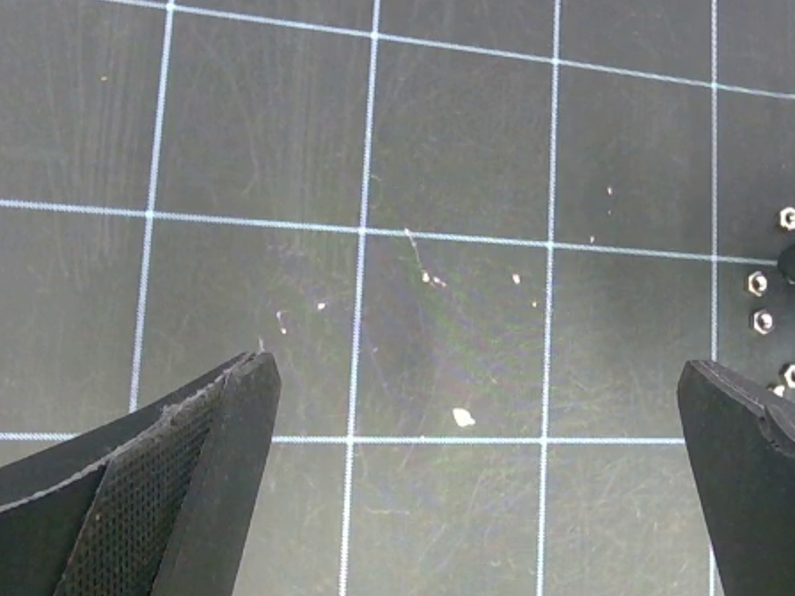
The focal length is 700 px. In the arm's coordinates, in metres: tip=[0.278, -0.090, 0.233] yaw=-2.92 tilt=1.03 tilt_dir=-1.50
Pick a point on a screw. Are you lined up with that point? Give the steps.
Screw: pixel (794, 373)
Going straight down, the gripper lands at: (377, 380)
Offset right in the picture ≈ 0.250 m
Offset up in the picture ≈ 0.004 m
Picture right, in the arm's axes = (cos(yaw), sin(yaw)) = (cos(-2.92), sin(-2.92)) = (-0.976, -0.220)
Picture up, in the arm's axes = (-sin(yaw), cos(yaw)) = (0.220, -0.976)
Move = offset right × picture right + offset up × picture up = 0.250 × (-0.976, -0.220) + 0.004 × (0.220, -0.976) = (-0.243, -0.059) m
New position = tip + move = (0.278, -0.090) + (-0.243, -0.059) = (0.035, -0.149) m
Distance to move = √((-0.243)² + (-0.059)²) = 0.250 m
Lined up (within 0.02 m)? 0.250 ≥ 0.02, so no
